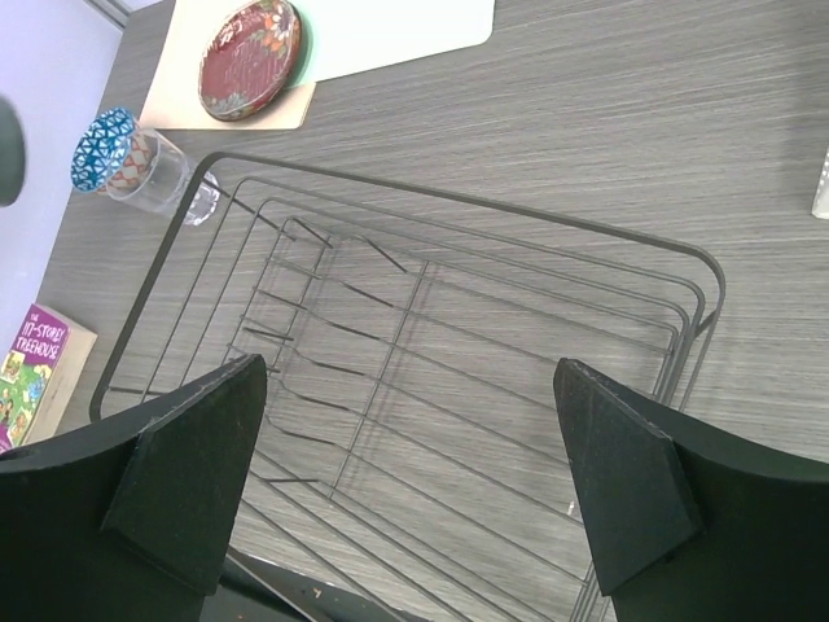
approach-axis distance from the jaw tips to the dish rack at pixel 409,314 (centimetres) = 18.7
